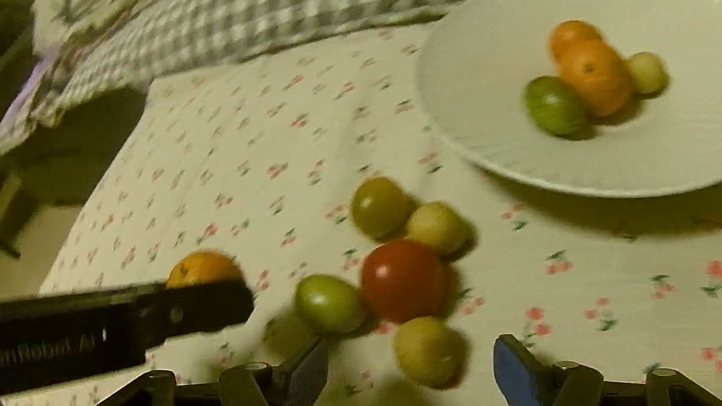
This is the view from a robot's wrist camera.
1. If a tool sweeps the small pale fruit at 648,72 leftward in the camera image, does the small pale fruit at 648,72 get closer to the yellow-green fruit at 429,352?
Yes
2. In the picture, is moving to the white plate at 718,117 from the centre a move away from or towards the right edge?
Towards
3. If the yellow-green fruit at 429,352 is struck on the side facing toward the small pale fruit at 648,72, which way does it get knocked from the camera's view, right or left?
Left
